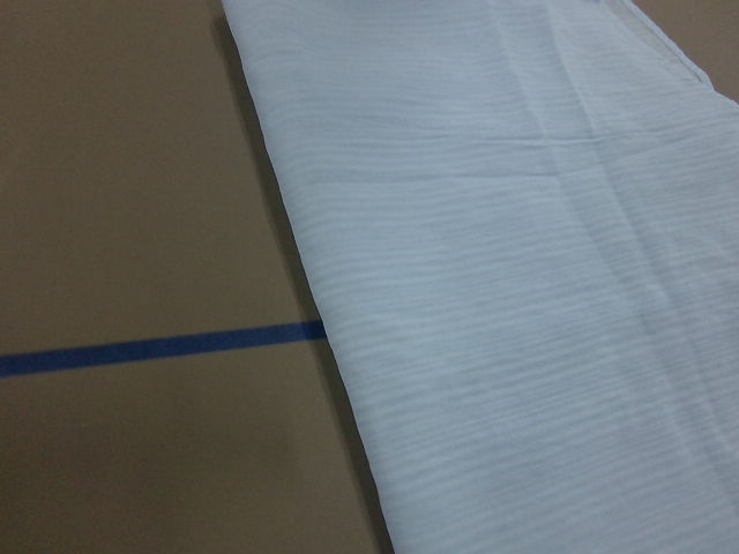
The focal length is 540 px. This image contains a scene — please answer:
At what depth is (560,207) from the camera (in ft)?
1.065

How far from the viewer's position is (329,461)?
25.0cm

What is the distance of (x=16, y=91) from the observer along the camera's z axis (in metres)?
0.297

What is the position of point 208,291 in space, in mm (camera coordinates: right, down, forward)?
(-83, 6, 275)

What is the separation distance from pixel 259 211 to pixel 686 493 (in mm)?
267

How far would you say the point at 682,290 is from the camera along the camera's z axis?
0.320 m

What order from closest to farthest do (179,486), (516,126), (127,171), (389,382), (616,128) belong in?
1. (179,486)
2. (389,382)
3. (127,171)
4. (516,126)
5. (616,128)

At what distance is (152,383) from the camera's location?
250mm

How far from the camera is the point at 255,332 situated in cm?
26.9

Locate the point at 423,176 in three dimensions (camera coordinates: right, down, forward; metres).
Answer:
(0.031, -0.061, 0.313)

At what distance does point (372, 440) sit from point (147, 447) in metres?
0.101

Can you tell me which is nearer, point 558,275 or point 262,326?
point 262,326

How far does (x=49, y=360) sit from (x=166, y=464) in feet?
0.238

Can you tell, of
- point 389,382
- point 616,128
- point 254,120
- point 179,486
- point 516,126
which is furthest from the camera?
point 616,128

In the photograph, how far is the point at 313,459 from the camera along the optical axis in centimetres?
25.0

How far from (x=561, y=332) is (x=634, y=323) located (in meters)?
0.049

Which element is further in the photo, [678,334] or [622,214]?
[622,214]

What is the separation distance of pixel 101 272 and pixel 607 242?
282mm

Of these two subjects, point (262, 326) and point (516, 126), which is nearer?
point (262, 326)

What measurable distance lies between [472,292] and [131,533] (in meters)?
0.195

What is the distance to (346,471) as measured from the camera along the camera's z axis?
0.818 ft

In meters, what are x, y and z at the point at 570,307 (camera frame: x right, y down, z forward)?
(0.111, 0.015, 0.296)

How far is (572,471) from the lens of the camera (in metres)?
0.261
